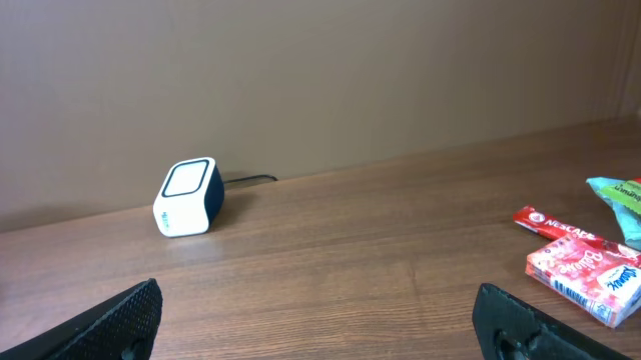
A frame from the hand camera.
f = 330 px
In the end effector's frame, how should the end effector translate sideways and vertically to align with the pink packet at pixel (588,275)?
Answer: right: 23.0 cm / down: 11.8 cm
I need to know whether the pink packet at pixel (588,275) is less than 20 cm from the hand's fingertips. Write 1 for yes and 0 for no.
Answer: 0
